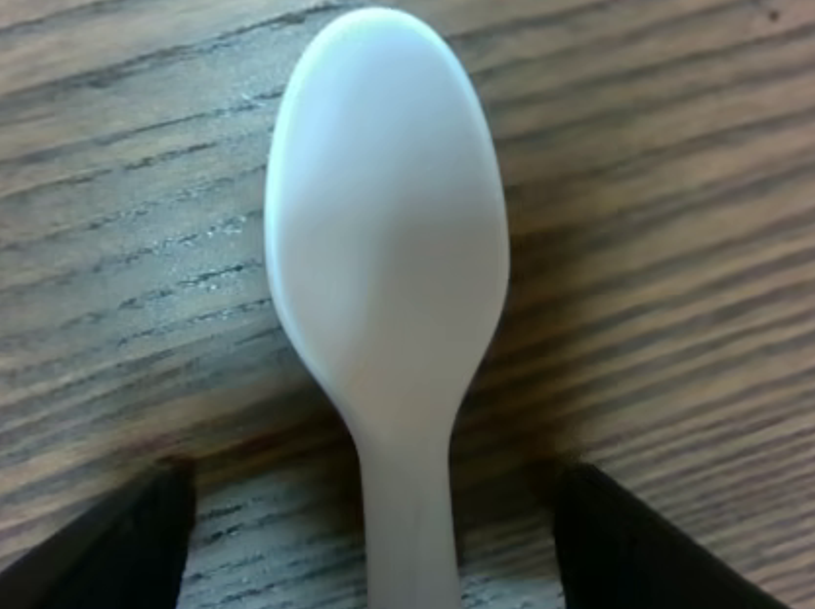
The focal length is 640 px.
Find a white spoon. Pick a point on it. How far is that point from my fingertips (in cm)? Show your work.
Where the fingertips would meet: at (360, 501), depth ≈ 9.5 cm
White spoon: at (382, 211), depth ≈ 8.5 cm
Ahead = object depth − fingertip depth = 8.5 − 9.5 = -1.0 cm
Right of the fingertips ≈ 0.3 cm
Down from the fingertips ≈ -4.2 cm
Total distance = √(ahead² + right² + down²) = √((-1.0)² + 0.3² + (-4.2)²) = 4.3 cm
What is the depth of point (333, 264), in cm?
8.6
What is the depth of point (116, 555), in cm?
7.1
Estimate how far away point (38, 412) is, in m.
0.095
